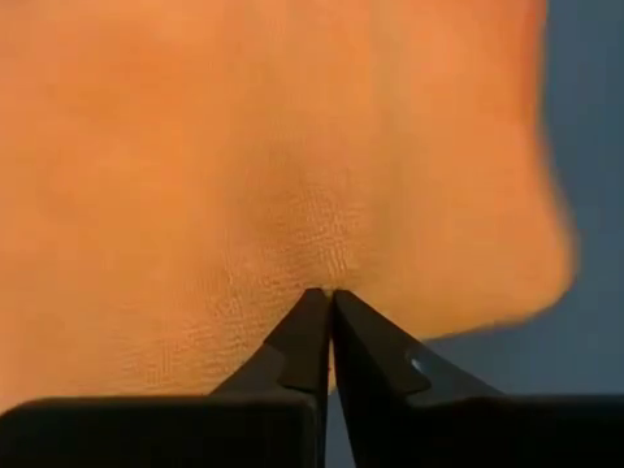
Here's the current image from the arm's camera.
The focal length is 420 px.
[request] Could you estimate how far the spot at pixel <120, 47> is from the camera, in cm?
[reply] 13.3 cm.
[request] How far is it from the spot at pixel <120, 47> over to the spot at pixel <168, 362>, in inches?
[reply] 4.0 in.
